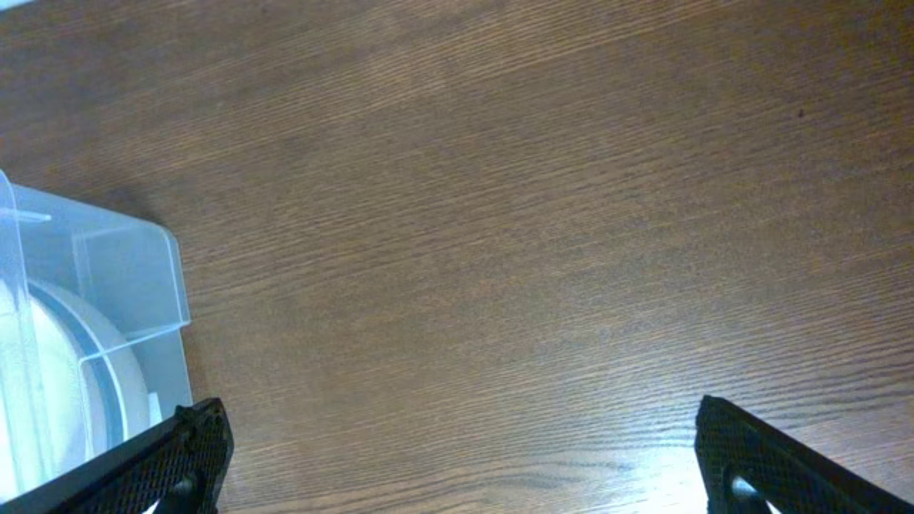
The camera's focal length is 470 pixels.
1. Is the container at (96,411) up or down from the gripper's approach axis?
Down
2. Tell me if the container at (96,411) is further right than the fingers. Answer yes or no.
No
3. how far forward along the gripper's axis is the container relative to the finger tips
12.1 cm
